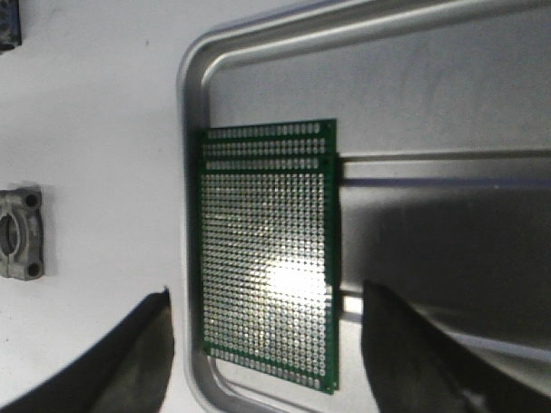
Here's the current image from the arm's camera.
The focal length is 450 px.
Stitching this image onto the right end of a panorama, would the silver tray at (433, 83) sit nearer the stitch line than the far edge?
no
Would turning the camera to the right make the silver tray at (433, 83) drift toward the edge of the frame?
no
